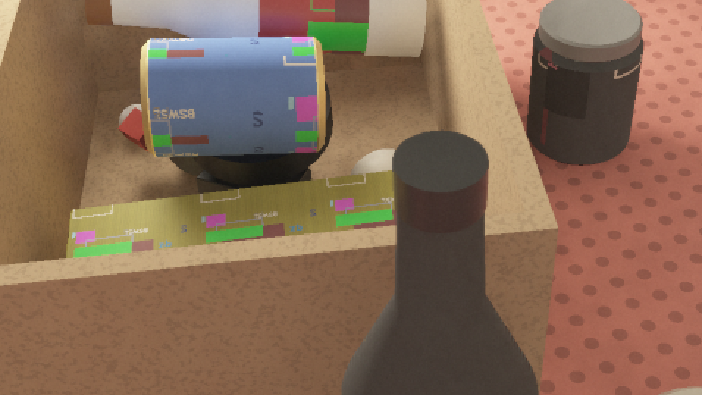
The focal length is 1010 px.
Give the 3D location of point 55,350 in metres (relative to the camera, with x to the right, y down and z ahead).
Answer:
(-0.143, 0.074, 0.500)

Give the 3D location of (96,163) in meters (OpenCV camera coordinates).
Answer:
(-0.196, -0.026, 0.795)

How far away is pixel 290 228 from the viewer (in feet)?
1.99

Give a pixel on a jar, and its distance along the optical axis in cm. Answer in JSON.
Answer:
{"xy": [585, 78], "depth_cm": 70.6}

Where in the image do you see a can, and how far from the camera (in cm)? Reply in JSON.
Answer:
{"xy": [232, 96], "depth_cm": 61.5}

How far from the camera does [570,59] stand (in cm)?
70.7

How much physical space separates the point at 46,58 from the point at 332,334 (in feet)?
1.06

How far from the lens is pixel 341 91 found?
849 millimetres

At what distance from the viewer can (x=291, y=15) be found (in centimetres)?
69.6

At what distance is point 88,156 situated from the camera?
802 millimetres

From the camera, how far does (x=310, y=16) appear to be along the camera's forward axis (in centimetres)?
69.7

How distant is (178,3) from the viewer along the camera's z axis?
2.290ft

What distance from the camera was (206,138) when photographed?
0.63m

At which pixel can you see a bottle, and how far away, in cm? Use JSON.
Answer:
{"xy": [439, 385], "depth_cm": 35.0}
